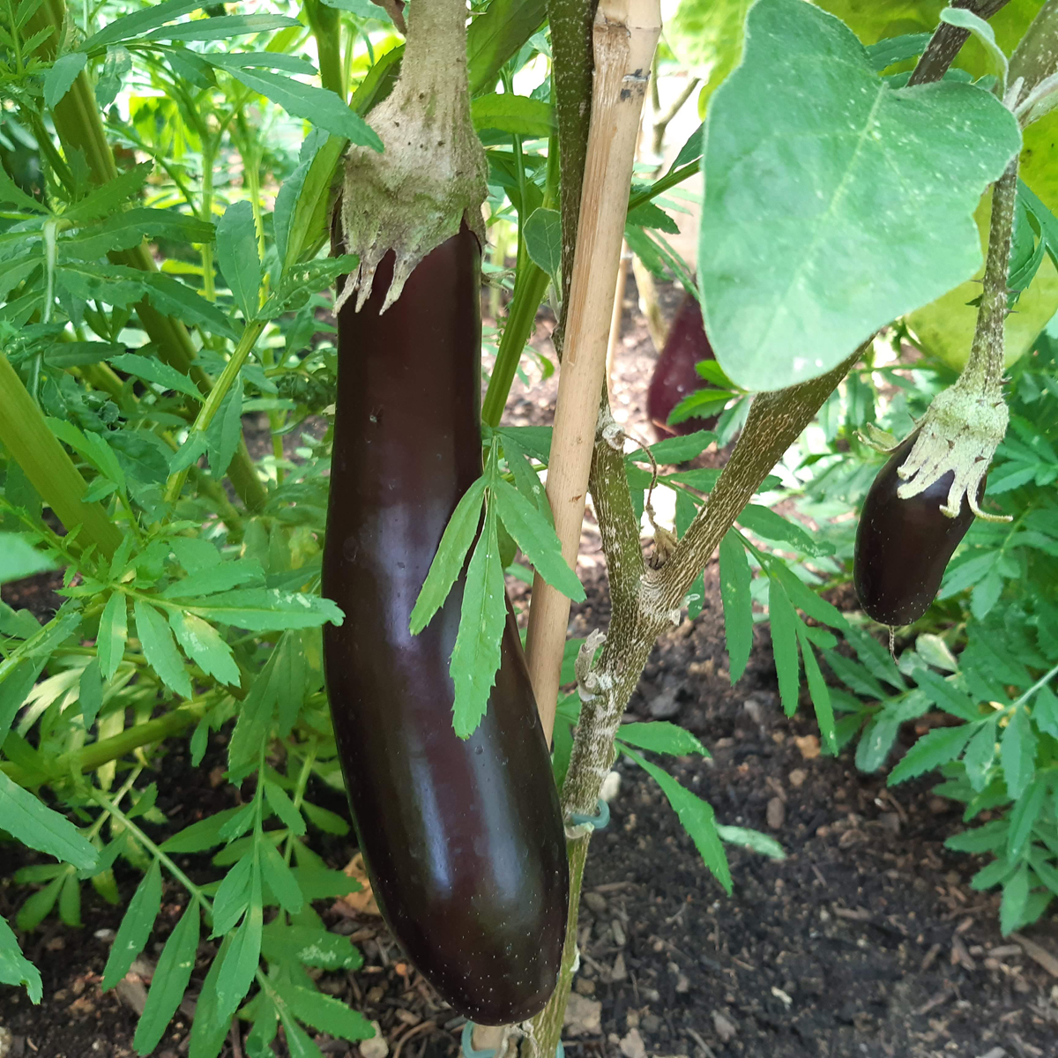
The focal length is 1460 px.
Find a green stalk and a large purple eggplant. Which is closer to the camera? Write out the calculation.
Green stalk: at (216, 400), depth ≈ 47.1 cm
Large purple eggplant: at (398, 684), depth ≈ 42.3 cm
Compare the depths: 42.3 < 47.1
Closer: large purple eggplant
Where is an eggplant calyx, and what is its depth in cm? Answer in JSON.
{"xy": [957, 448], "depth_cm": 40.7}
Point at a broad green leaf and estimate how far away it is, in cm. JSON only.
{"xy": [478, 631], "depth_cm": 39.7}
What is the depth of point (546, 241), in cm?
42.1
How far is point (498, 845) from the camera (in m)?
0.427
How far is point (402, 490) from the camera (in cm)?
42.1
